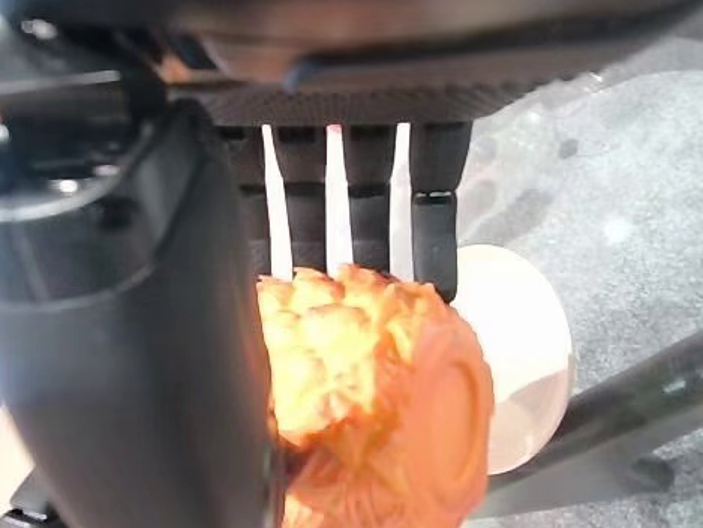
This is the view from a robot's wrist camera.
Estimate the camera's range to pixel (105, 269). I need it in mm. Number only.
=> 48
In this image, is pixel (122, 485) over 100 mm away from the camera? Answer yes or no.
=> No
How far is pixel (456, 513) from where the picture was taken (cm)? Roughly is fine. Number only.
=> 14
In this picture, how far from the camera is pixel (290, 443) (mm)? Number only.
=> 123
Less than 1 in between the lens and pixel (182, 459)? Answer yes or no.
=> No
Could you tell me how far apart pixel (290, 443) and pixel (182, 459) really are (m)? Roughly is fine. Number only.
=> 0.06
